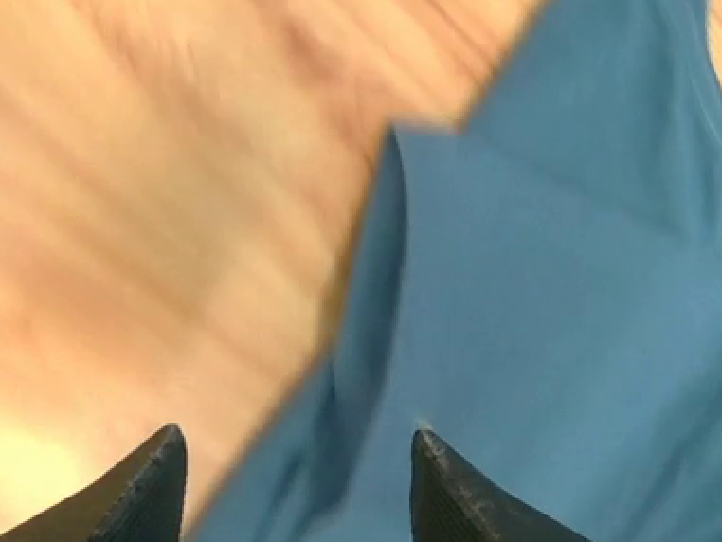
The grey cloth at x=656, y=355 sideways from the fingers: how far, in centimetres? right 13.7
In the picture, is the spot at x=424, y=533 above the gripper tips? no
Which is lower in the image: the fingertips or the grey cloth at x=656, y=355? the fingertips
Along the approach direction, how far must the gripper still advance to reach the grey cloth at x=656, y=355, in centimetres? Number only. 10.2
